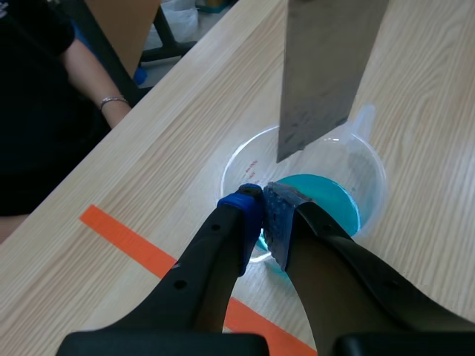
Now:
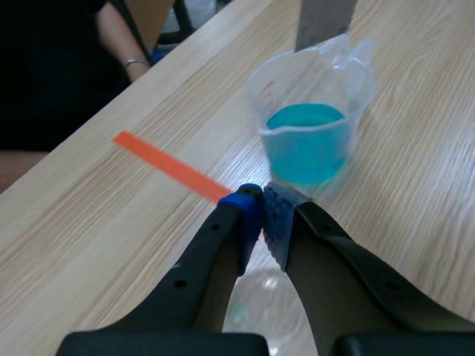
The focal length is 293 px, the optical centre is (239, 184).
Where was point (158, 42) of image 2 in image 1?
[141, 61]
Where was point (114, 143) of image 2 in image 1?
[82, 222]
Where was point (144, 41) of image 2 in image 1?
[125, 66]
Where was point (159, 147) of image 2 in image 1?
[131, 227]
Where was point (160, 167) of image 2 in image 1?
[134, 254]
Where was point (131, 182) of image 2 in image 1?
[102, 275]
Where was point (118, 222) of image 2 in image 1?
hidden
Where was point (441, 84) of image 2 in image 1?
[458, 129]
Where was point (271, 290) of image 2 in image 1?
out of view
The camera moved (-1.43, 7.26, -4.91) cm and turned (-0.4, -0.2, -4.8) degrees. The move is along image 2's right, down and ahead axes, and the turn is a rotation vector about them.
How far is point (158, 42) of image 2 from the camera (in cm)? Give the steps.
Same point in image 1: (141, 61)
Lens distortion: small
With the camera's turn undone = (141, 61) rotated by (0.4, 0.2, 4.8) degrees = (153, 51)
Shift in y = 51 − 42 = 9 px, too small to triangulate
Depth by eye ≈ 184.9 cm
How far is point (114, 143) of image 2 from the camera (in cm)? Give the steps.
Same point in image 1: (82, 222)
Lens distortion: small
With the camera's turn undone = (82, 222) rotated by (0.4, 0.2, 4.8) degrees = (81, 207)
Shift in y = 207 − 143 = 64 px
Pixels from centre = 207 − 184 = 23 px
Depth = (focal length × move down − pixels from centre × move ahead) ÷ shift = (293 × 7.26 − 23 × (-4.91)) ÷ 64 = (2127.18 − (-112.93)) ÷ 64 = 2240.11 ÷ 64 = 35.0 cm
